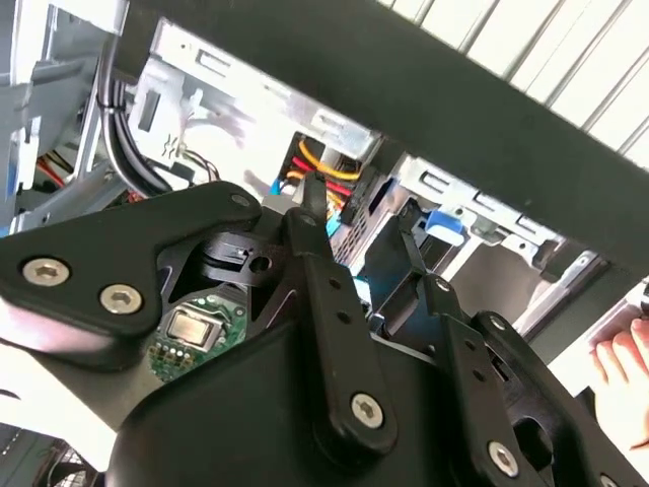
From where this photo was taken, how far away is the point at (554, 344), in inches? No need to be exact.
7 in

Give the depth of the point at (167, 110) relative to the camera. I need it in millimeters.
250 mm

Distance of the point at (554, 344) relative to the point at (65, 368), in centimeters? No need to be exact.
20 cm

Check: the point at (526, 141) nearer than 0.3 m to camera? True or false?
True

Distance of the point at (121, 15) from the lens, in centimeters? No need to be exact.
13 cm

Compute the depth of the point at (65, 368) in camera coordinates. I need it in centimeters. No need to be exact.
6 cm

